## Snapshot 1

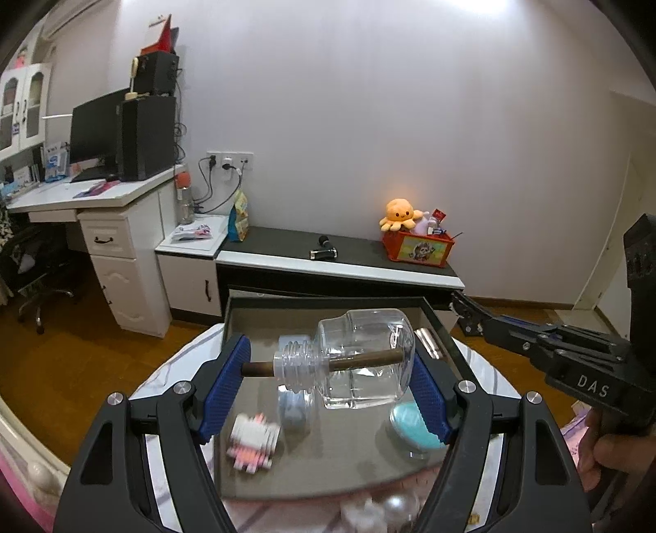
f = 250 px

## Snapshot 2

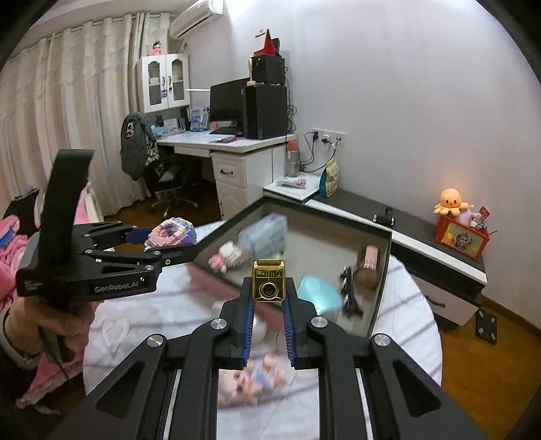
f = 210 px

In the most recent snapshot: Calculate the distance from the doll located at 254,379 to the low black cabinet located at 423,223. 127.8 centimetres
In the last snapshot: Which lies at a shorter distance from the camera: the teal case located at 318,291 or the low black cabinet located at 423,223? the teal case
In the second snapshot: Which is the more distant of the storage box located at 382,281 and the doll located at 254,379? the storage box
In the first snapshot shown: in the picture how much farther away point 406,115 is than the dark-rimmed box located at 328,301 68.7 centimetres
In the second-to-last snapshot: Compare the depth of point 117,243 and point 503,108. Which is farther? point 503,108
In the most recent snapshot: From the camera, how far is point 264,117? 117.9 centimetres
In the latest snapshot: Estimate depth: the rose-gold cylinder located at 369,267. 27.9 centimetres
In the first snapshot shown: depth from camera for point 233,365 9.3 centimetres
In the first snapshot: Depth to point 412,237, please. 114.6 centimetres
